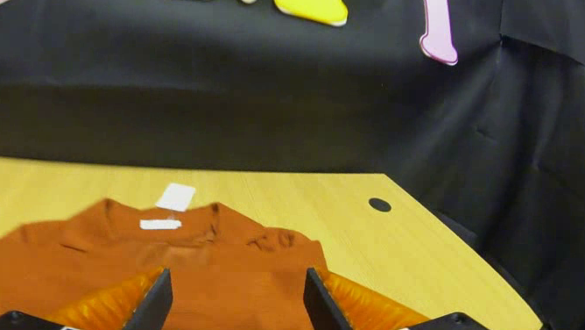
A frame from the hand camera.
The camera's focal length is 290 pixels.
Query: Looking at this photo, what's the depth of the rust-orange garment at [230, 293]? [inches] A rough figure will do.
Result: 10 inches or so.
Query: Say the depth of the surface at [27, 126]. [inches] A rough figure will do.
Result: 12 inches from the camera.
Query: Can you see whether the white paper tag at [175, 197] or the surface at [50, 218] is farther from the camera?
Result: the white paper tag at [175, 197]
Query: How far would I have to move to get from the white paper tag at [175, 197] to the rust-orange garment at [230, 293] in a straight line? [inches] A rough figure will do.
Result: Best guess: 8 inches.
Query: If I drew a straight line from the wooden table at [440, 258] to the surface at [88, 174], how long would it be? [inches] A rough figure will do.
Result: Roughly 25 inches in a straight line.
